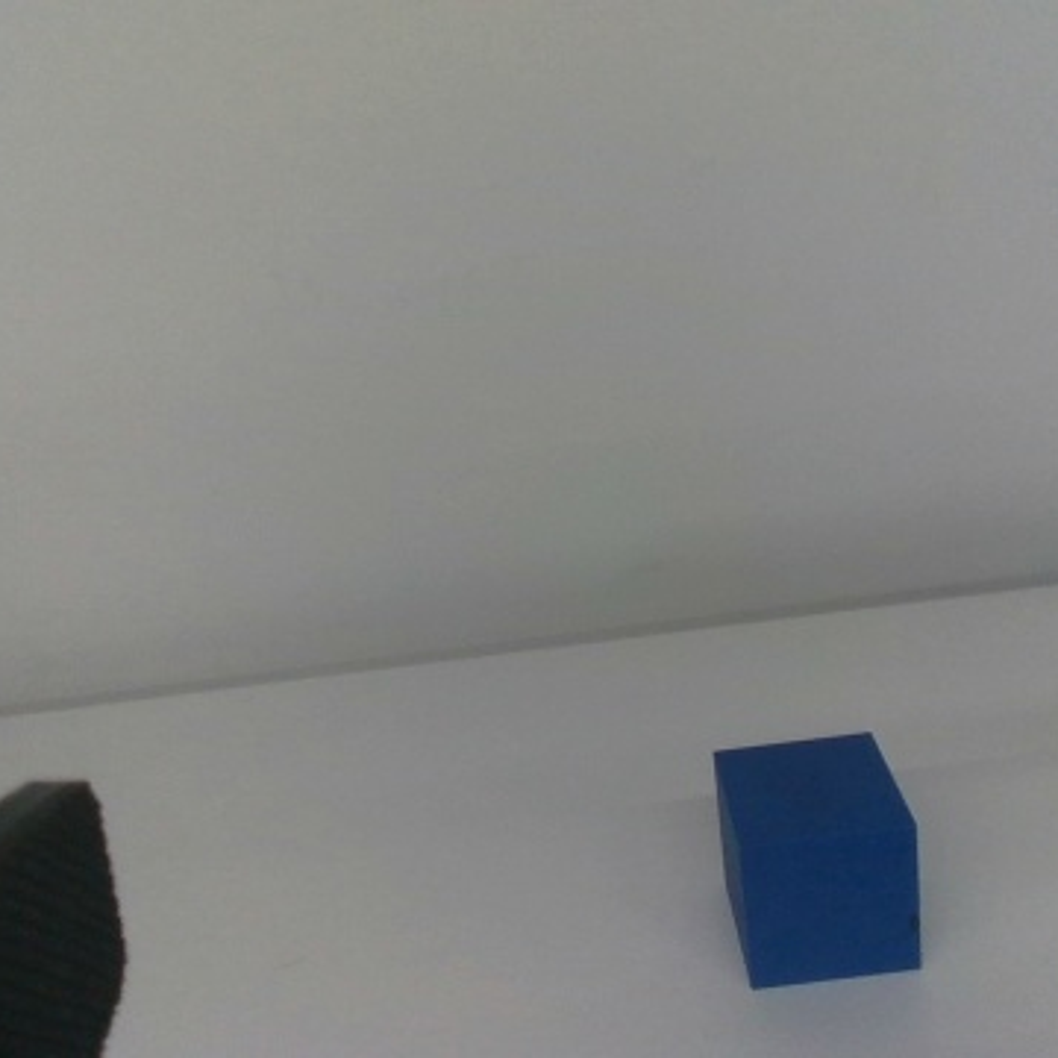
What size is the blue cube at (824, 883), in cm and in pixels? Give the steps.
True size ≈ 6.8 cm
Endpoints: (807, 743), (836, 976)
Apparent size = √((836 - 807)² + (976 - 743)²) = 235 px
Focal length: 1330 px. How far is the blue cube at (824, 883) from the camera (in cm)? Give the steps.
Distance = focal length · true size / apparent size = 1330 · 6.8 / 235 = 38.5 cm
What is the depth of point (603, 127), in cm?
55.7
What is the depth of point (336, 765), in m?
0.534
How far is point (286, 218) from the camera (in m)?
0.563
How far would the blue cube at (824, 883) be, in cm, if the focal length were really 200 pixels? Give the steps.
Distance = focal length · true size / apparent size = 200 · 6.8 / 235 = 5.8 cm
